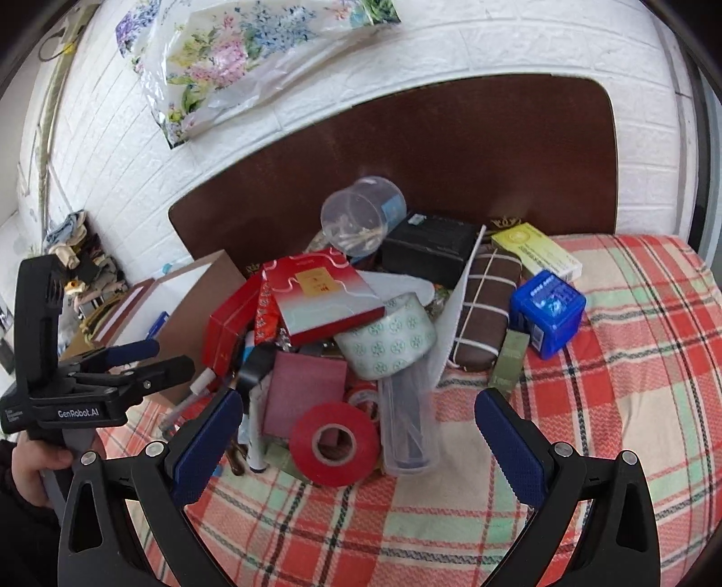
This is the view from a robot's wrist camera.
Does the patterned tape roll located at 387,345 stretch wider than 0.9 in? yes
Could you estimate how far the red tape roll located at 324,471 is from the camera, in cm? 19.4 cm
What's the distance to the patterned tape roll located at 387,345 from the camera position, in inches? 8.9 in
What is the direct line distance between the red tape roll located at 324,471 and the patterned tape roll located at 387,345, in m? 0.116 m
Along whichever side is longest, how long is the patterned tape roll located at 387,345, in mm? 80 mm
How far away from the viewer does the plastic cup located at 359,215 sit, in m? 0.330 m
